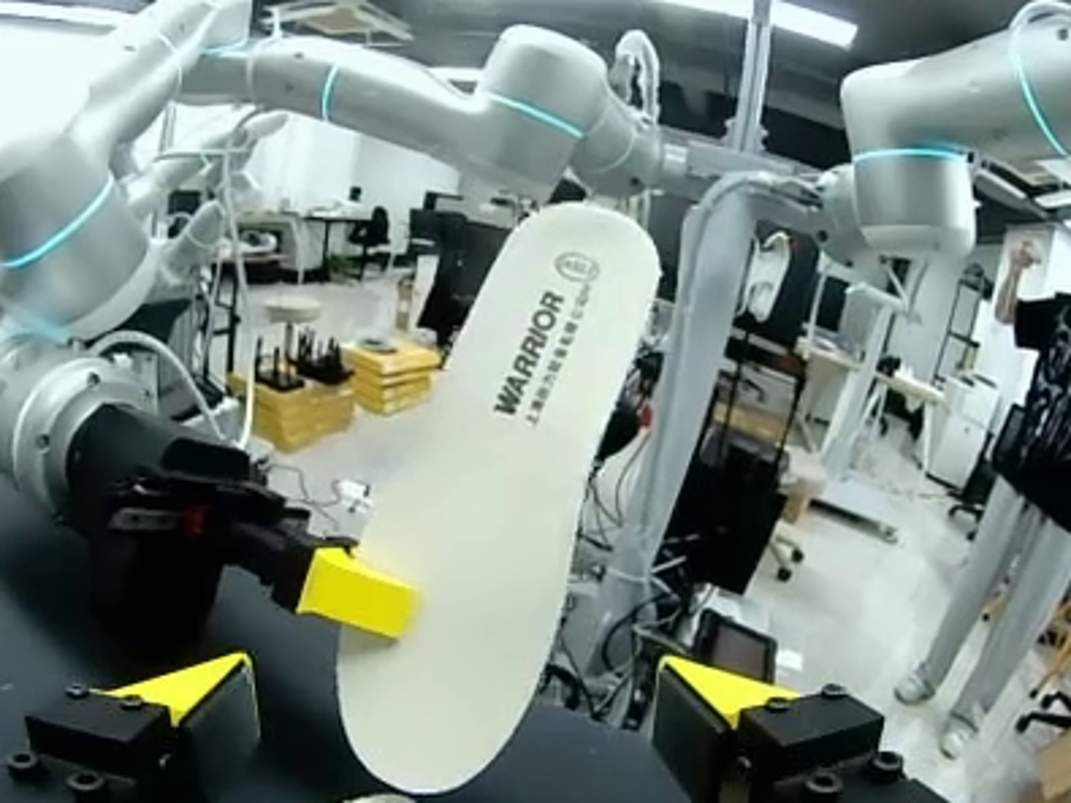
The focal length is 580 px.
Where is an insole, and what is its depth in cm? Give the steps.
Pixel: (473, 519)
Endpoints: (396, 468), (576, 521)
Size in the image = √((576 - 396)² + (521 - 468)²) = 188 px
Real size ≈ 7.3 cm
Distance = focal length · real size / size in the image = 580 · 7.3 / 188 = 22.5 cm
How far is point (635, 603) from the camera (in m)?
1.15
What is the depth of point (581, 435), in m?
0.21
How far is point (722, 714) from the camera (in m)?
0.08
